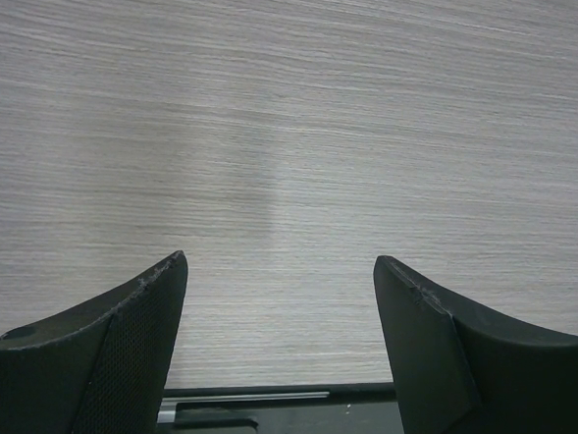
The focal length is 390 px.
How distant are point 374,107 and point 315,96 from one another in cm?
5.2

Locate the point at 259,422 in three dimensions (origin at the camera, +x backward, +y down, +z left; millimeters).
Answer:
(-337, 181, 26)

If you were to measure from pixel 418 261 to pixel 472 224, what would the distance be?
0.06 metres

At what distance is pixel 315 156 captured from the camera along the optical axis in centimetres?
32.1

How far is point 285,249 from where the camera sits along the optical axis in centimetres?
32.4

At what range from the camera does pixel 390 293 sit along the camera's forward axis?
0.13 m

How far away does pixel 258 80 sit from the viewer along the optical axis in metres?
0.30

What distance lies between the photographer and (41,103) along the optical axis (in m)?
0.28

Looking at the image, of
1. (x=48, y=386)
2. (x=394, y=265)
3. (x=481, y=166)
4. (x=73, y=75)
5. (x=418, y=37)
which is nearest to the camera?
(x=48, y=386)

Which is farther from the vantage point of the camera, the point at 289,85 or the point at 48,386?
the point at 289,85

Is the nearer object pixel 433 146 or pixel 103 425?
pixel 103 425

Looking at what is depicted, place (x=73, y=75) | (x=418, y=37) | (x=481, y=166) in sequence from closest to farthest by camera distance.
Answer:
(x=73, y=75) → (x=418, y=37) → (x=481, y=166)

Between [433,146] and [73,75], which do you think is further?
[433,146]

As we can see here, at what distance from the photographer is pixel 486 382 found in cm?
6.8

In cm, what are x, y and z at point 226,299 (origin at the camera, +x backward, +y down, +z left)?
(-31.9, 6.8, 5.2)

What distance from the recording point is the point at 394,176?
33.6cm

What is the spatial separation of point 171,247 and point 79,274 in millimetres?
70

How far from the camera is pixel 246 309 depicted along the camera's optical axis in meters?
0.32

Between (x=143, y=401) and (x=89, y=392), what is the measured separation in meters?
0.03

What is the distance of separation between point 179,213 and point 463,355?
0.851 ft

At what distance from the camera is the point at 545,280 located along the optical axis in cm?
38.2

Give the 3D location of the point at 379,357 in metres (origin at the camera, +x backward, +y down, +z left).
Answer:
(-0.354, 0.130, -0.083)

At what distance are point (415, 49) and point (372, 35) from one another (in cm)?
4.1
